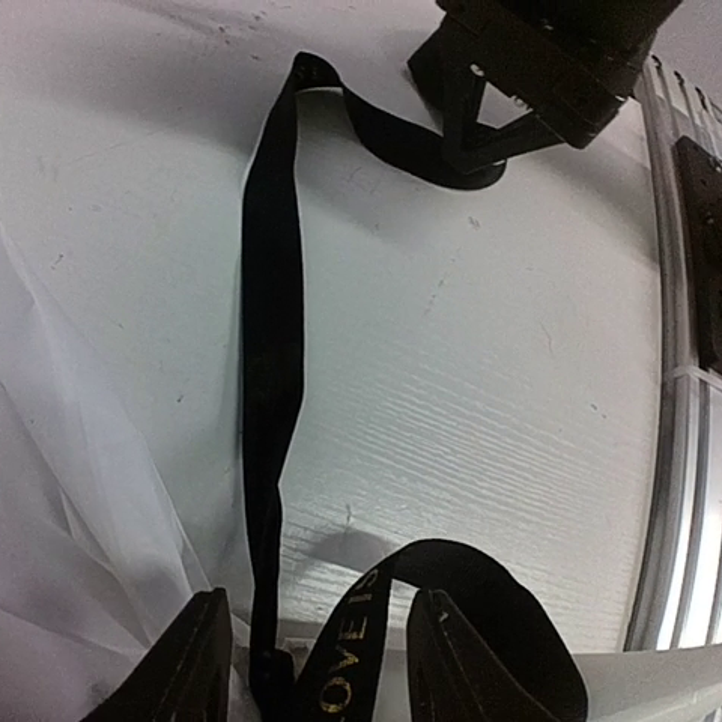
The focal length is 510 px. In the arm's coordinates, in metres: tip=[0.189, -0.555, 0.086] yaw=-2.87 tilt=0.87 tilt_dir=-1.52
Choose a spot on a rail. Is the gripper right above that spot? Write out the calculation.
Rail: at (715, 497)
Where the gripper would land: (271, 588)
Error right in the picture: about 0.226 m
Error up in the picture: about 0.020 m
Picture right, in the arm's axes = (cos(yaw), sin(yaw)) = (cos(-2.87), sin(-2.87)) = (-0.963, -0.268)
Picture up, in the arm's axes = (-sin(yaw), cos(yaw)) = (0.268, -0.963)
Move = error right * picture right + error up * picture up = 0.226 * (-0.963, -0.268) + 0.020 * (0.268, -0.963) = (-0.212, -0.080) m
Target = tip + move = (0.189, -0.555) + (-0.212, -0.080) = (-0.023, -0.635) m
Length of the move = sqrt((-0.212)^2 + (-0.080)^2) = 0.227 m
Lined up (within 0.02 m)? 0.227 >= 0.02, so no
